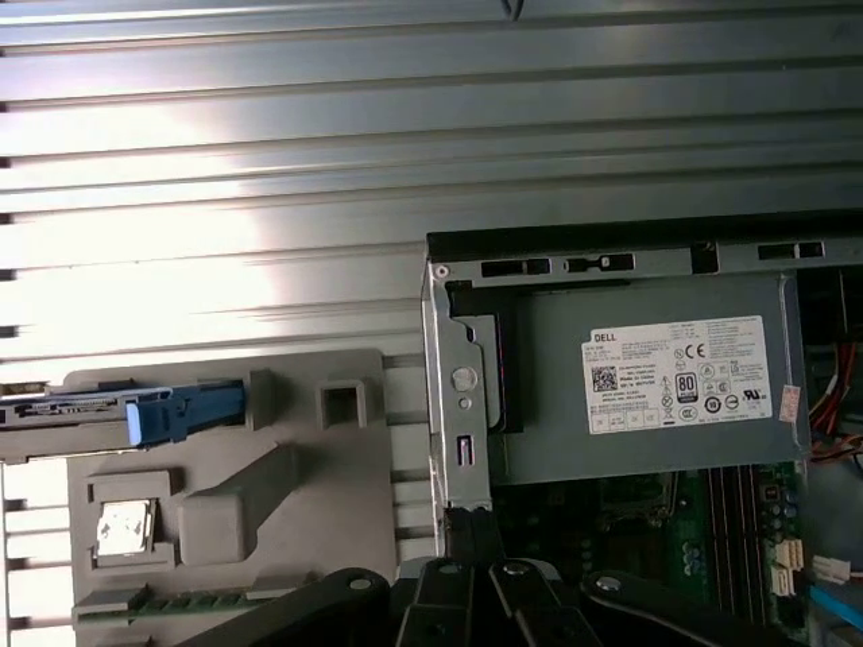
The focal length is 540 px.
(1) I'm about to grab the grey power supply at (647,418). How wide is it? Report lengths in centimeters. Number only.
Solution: 7.7
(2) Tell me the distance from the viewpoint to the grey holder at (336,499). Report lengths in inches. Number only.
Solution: 14.3
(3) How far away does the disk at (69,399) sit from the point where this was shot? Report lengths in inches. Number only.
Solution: 8.7
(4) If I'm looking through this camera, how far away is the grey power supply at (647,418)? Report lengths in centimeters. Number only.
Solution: 21.7
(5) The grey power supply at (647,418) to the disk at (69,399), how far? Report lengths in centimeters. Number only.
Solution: 23.9
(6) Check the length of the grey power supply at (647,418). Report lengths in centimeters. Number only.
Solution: 11.9
